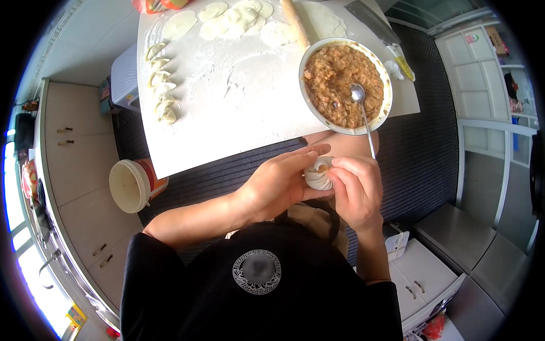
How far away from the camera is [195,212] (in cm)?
22.6

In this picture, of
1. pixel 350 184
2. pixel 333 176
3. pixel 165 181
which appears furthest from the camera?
pixel 165 181

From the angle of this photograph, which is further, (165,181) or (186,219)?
(165,181)

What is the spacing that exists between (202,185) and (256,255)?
1010 millimetres

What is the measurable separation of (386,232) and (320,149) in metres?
1.363

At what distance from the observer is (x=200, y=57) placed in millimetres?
349

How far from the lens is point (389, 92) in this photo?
309mm

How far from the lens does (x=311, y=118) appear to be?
387mm

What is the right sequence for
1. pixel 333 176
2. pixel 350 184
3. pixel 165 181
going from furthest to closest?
1. pixel 165 181
2. pixel 333 176
3. pixel 350 184

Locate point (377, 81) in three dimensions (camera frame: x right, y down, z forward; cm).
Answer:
(24.0, -20.5, 31.4)

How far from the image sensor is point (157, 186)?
90.2cm

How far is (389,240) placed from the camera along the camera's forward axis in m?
0.917

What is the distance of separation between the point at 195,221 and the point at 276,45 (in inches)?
16.10

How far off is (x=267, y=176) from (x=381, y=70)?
36.7cm

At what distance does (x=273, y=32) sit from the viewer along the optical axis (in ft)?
1.113

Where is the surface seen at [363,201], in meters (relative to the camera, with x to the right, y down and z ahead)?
(0.111, 0.038, 0.191)

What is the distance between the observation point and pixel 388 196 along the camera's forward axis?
3.790 ft

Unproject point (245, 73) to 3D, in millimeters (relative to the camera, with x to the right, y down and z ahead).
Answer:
(-63, -225, 363)

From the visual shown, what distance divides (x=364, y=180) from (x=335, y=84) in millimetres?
245

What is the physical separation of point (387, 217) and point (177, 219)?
1.455 meters

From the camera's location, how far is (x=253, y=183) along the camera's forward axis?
0.199m
